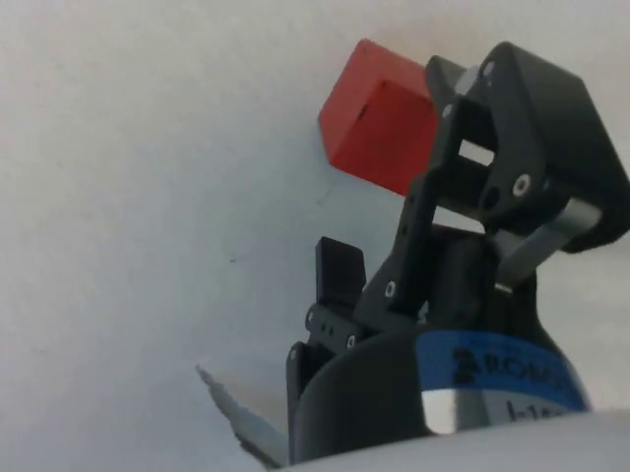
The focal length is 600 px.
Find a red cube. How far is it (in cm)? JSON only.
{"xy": [377, 115], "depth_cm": 26.2}
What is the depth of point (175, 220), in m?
0.348
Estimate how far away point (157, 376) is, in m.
0.430
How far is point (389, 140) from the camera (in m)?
0.270
